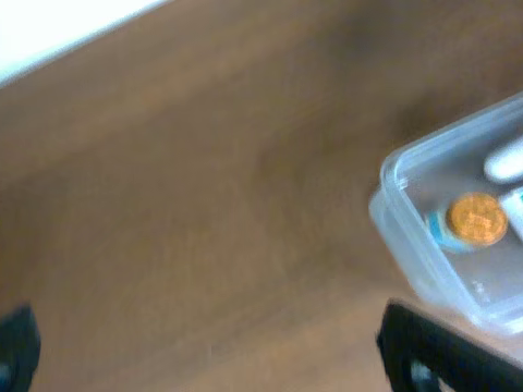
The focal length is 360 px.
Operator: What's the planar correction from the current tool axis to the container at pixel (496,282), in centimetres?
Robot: 25.1 to the right, 13.1 down
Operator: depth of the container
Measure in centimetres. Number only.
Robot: 30.9
